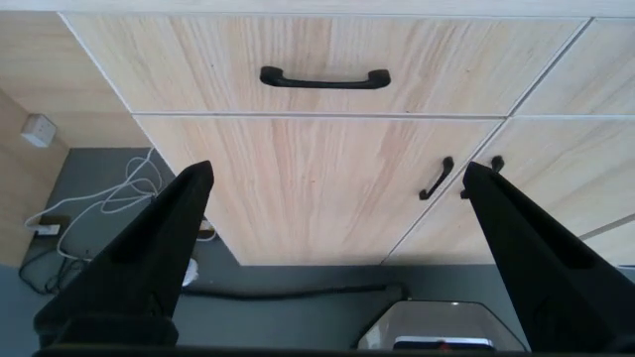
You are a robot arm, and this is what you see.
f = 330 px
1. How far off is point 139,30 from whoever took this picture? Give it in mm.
approx. 266 mm
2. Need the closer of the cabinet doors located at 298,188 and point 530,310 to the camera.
point 530,310
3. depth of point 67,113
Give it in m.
approx. 0.979 m
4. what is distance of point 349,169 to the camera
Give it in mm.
approx. 469 mm
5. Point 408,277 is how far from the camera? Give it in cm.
approx. 99.5 cm
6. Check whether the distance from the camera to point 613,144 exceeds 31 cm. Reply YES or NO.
YES
